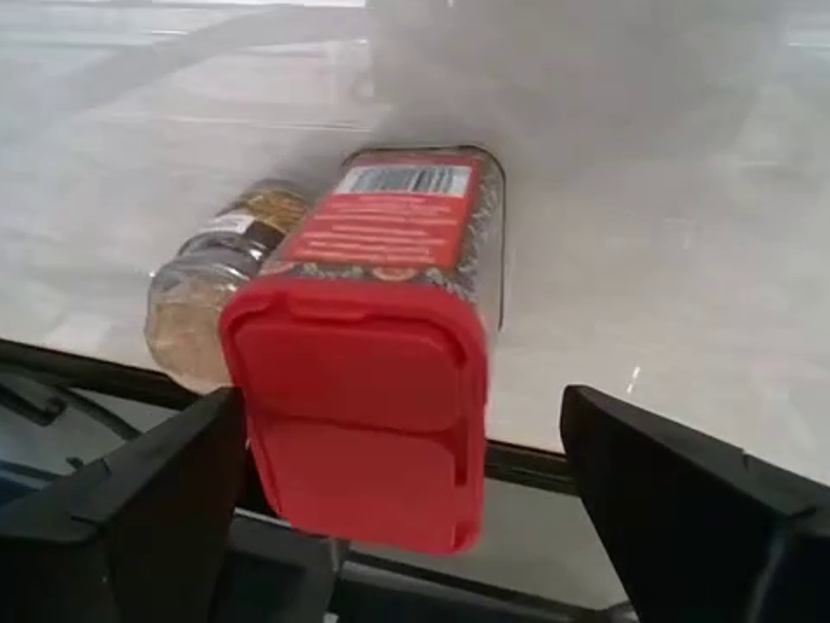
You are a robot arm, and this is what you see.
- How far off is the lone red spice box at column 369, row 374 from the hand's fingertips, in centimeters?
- 1.7 centimeters.
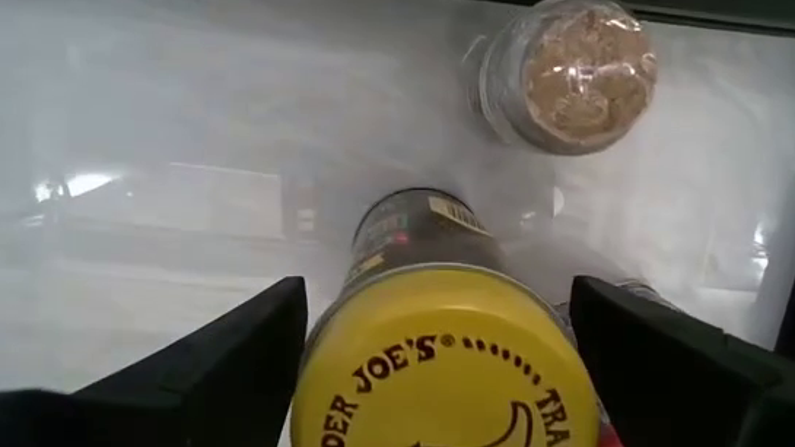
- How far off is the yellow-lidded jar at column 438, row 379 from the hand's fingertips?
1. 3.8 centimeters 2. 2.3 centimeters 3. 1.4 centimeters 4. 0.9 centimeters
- 1
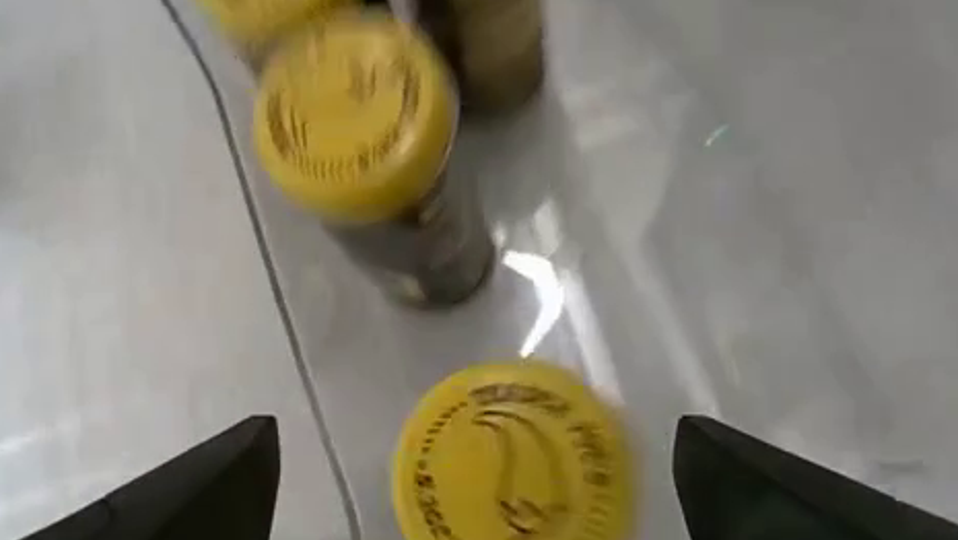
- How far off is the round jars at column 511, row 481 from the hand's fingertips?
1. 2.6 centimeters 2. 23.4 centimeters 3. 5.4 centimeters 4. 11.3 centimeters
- 1
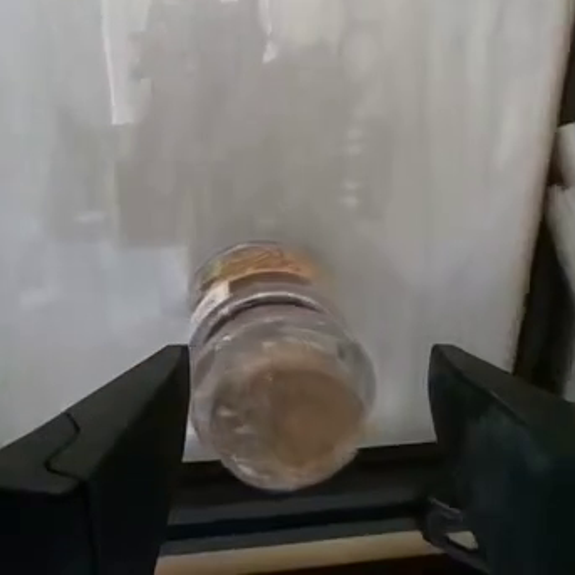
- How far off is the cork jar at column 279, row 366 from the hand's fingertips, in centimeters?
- 0.9 centimeters.
